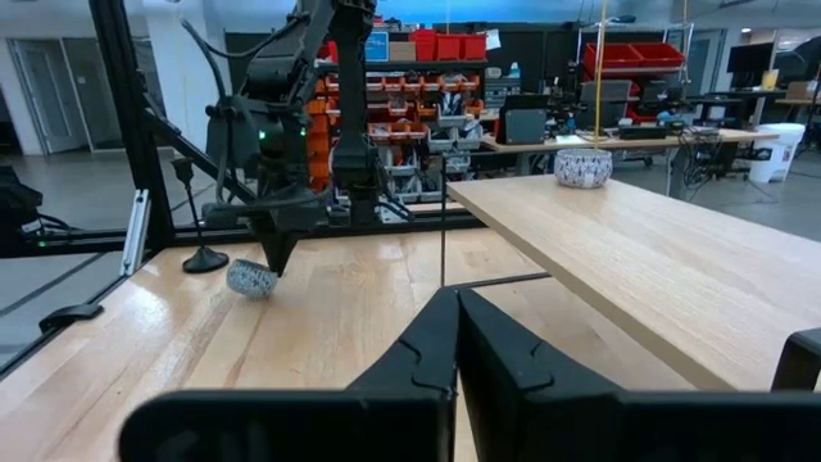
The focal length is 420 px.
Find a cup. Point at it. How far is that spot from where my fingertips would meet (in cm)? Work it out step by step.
Where the fingertips would meet: at (454, 305), depth: about 10.9 cm
Cup: at (252, 277), depth: about 55.1 cm
Ahead = object depth - fingertip depth = 55.1 - 10.9 = 44.2 cm
Right of the fingertips: about -22.5 cm
Down from the fingertips: about 3.9 cm
Total distance = sqrt(ahead^2 + right^2 + down^2) = sqrt(44.2^2 + (-22.5)^2 + 3.9^2) = 49.8 cm
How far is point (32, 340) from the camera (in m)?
0.489
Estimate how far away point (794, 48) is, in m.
4.197
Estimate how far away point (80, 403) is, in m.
0.377
